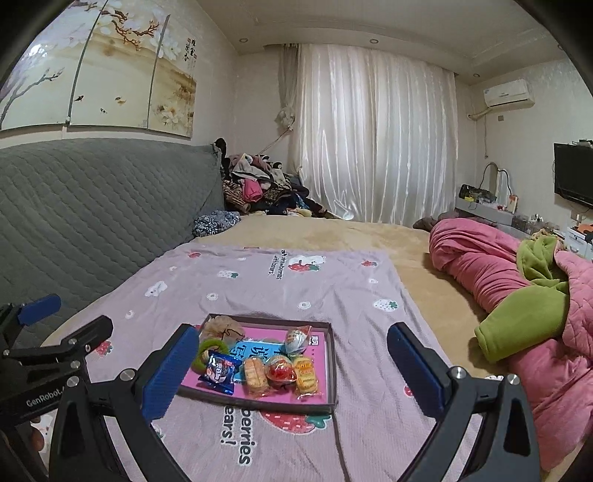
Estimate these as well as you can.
i wonder if the small sweet located at 297,339 is wider than 8.8 cm
Options: Yes | No
Answer: No
The blue snack packet located at 221,367 is how far from the blanket located at 377,429?
Options: 53.9 cm | 30.4 cm
Answer: 30.4 cm
I'd like to know which is nearer the camera: the blanket located at 377,429 or the small sweet located at 297,339.
Options: the small sweet | the blanket
Answer: the blanket
Give the depth of the blue snack packet relative to the camera.
Options: 23.9 cm | 38.3 cm | 61.2 cm
Answer: 38.3 cm
